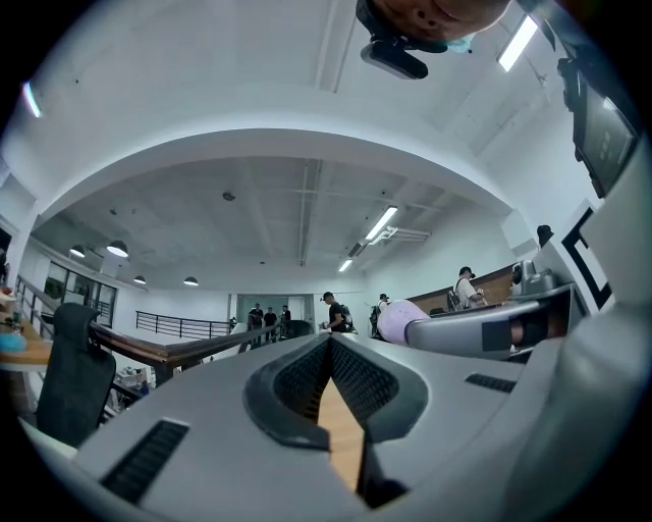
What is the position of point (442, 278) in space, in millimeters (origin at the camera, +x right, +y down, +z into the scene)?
(2816, 480, 3152)

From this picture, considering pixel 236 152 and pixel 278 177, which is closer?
pixel 236 152

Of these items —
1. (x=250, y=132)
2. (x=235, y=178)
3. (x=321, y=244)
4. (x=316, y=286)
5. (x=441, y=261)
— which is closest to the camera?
(x=250, y=132)

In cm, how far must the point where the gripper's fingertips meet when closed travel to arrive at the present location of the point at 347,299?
628.2

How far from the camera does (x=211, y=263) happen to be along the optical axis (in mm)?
5442

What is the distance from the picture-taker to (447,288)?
3.00 m

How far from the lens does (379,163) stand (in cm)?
100.4

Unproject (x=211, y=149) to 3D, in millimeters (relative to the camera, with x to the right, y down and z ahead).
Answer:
(-771, -741, 756)

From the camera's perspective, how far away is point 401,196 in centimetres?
291.6

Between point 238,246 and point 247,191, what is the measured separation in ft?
8.50

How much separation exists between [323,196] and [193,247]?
5.09 m

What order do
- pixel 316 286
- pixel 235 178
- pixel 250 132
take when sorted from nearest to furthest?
pixel 250 132, pixel 235 178, pixel 316 286

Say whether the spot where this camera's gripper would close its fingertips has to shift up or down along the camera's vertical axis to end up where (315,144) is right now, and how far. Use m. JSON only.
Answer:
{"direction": "up", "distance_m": 0.799}

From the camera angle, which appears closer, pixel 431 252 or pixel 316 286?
pixel 431 252

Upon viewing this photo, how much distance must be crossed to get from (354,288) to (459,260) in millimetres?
4203

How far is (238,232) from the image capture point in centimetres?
419.7

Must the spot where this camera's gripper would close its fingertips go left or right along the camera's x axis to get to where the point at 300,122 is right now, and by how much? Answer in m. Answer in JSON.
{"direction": "left", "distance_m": 0.178}

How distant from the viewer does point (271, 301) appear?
607.1 centimetres

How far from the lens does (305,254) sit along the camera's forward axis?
5.33 m

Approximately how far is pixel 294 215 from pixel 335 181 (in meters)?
1.45

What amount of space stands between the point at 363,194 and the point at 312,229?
1.65 metres

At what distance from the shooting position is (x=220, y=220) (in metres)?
3.59

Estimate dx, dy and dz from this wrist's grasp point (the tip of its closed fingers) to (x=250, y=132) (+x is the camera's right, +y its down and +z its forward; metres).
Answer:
(-0.471, -0.832, 0.611)

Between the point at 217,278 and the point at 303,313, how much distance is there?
12.419ft

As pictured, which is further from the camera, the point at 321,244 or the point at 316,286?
the point at 316,286

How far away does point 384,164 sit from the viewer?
39.75 inches

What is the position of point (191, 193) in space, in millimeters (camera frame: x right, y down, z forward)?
(-2987, -1462, 2589)
